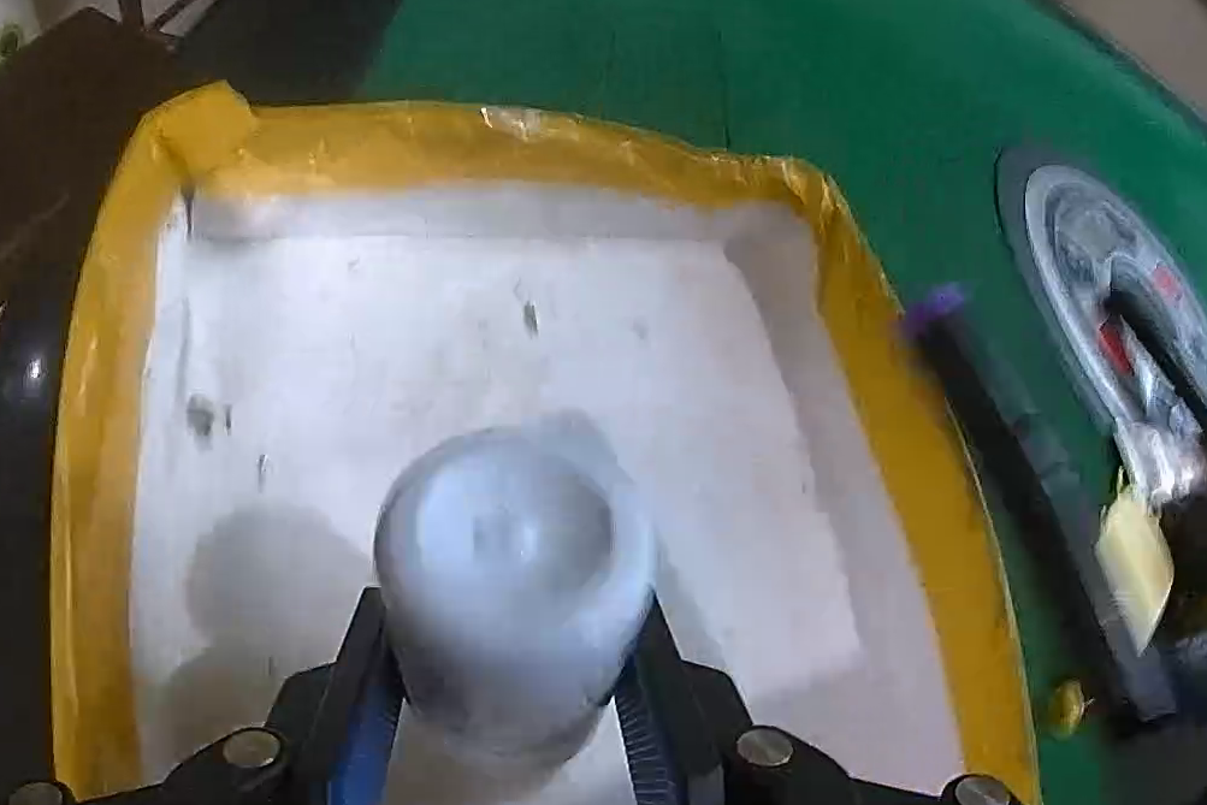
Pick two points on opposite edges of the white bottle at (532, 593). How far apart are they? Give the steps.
Real size ≈ 3.8 cm
Endpoints: (387, 622), (655, 569)
Size in pixels = √((655 - 387)² + (622 - 569)²) = 273 px
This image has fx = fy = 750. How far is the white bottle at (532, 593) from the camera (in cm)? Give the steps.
Depth = focal length · real size / size in pixels = 750 · 3.8 / 273 = 10.4 cm
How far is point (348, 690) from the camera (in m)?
0.10
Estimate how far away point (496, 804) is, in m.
0.14
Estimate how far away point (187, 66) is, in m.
0.23
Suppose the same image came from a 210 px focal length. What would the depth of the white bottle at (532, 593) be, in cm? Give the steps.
Depth = focal length · real size / size in pixels = 210 · 3.8 / 273 = 2.9 cm
